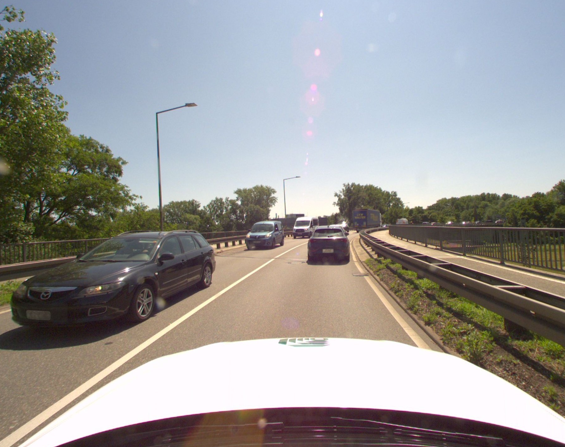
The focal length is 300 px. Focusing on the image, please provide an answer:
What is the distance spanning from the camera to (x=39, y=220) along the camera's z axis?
602 inches

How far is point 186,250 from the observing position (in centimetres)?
773

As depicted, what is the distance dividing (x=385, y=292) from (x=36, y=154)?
11803mm

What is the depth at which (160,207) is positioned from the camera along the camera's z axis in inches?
745

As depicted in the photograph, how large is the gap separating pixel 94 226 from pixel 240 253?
8717 mm

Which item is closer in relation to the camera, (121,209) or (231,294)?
(231,294)

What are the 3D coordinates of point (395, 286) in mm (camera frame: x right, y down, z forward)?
(2444, 1345, 6443)

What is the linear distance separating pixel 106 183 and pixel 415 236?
17.4m

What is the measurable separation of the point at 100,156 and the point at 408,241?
19.6 meters

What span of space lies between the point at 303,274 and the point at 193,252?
3.63 m

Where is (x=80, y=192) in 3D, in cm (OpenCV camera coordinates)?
(-1011, -153, 1594)

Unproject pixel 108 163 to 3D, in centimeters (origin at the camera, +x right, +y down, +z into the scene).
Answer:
(-1020, -350, 1862)

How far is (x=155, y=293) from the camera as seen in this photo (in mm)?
5452

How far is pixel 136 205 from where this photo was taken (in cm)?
1875

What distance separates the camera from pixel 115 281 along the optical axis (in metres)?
5.04

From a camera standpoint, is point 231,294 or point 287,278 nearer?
point 231,294

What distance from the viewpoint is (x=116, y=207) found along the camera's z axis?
62.2 ft

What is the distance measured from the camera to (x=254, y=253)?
1683 cm

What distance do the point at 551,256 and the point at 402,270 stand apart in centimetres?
310

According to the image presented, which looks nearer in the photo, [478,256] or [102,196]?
[478,256]

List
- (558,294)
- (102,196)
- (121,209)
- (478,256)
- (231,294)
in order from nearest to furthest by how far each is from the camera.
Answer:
(558,294), (231,294), (478,256), (102,196), (121,209)

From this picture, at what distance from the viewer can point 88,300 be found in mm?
4750

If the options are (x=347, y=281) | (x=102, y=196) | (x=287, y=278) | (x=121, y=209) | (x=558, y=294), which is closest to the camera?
(x=558, y=294)
